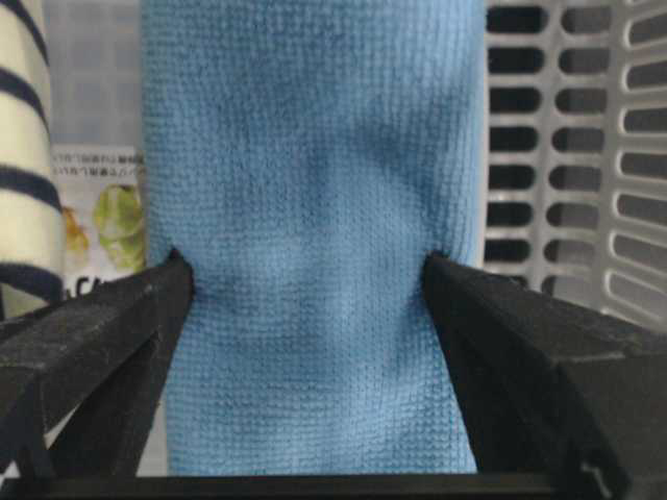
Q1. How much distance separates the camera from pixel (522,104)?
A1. 23.1 centimetres

